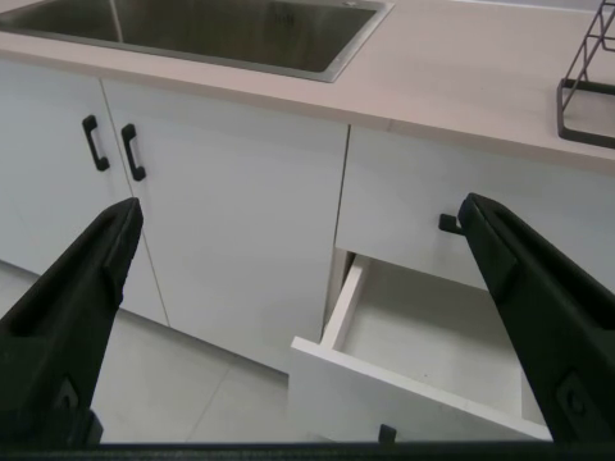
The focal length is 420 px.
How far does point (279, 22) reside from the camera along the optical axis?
84.6 cm

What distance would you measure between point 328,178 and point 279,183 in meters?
0.07

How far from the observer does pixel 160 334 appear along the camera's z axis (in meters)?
1.03

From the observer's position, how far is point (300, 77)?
21.41 inches

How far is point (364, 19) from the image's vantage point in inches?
31.20

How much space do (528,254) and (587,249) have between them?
485 millimetres

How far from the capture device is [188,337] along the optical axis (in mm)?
1031

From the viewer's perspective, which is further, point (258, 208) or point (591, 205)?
point (258, 208)

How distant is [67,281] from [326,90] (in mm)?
472

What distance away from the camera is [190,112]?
0.56 meters

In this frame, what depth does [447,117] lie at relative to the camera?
478mm

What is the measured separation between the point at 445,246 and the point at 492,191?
102 millimetres

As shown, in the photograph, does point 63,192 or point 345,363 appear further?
point 63,192

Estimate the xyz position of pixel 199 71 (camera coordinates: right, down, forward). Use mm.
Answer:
(-146, -214, 550)

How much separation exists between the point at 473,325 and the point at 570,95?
0.41m

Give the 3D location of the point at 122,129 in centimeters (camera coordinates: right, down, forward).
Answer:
(-27.7, -15.0, 60.1)

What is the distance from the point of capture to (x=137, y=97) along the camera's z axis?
22.69 inches

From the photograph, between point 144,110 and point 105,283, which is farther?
point 144,110

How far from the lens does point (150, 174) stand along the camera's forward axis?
0.66 m

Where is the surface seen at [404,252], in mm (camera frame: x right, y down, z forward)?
(134, 32, 599)

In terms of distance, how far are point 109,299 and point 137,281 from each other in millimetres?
844

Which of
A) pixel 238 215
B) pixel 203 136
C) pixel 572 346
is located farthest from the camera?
pixel 238 215

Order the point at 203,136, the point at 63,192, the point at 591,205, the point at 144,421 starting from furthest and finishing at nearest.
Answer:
the point at 144,421 → the point at 63,192 → the point at 203,136 → the point at 591,205
